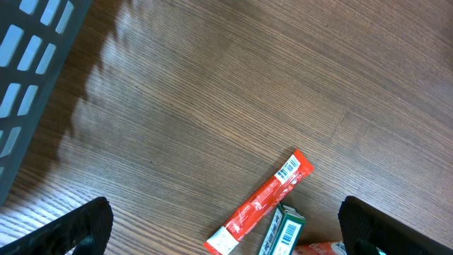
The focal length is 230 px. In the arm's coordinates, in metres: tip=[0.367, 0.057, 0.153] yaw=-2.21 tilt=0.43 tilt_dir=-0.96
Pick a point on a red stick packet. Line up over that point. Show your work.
Red stick packet: at (298, 167)
Going straight down, the gripper lands at: (205, 150)
Gap right in the picture ≈ 0.109 m
Gap up in the picture ≈ -0.021 m
Picture right, in the arm's axes = (cos(yaw), sin(yaw)) = (cos(-2.21), sin(-2.21)) = (-0.597, -0.803)
Picture up, in the arm's axes = (-sin(yaw), cos(yaw)) = (0.803, -0.597)
Move = gap right × picture right + gap up × picture up = 0.109 × (-0.597, -0.803) + (-0.021) × (0.803, -0.597) = (-0.082, -0.075) m
Goal = tip + move = (0.367, 0.057) + (-0.082, -0.075) = (0.285, -0.018) m
Distance to move = √((-0.082)² + (-0.075)²) = 0.111 m
Lined up already (within 0.02 m)? 0.111 ≥ 0.02, so no
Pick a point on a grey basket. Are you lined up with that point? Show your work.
Grey basket: at (39, 22)
Going straight down, the gripper lands at: (205, 150)
Gap right in the picture ≈ -0.118 m
Gap up in the picture ≈ 0.102 m
Picture right, in the arm's axes = (cos(yaw), sin(yaw)) = (cos(-2.21), sin(-2.21)) = (-0.597, -0.803)
Picture up, in the arm's axes = (-sin(yaw), cos(yaw)) = (0.803, -0.597)
Move = gap right × picture right + gap up × picture up = -0.118 × (-0.597, -0.803) + 0.102 × (0.803, -0.597) = (0.152, 0.034) m
Goal = tip + move = (0.367, 0.057) + (0.152, 0.034) = (0.519, 0.091) m
Distance to move = √(0.152² + 0.034²) = 0.156 m
Lined up (within 0.02 m)? 0.156 ≥ 0.02, so no
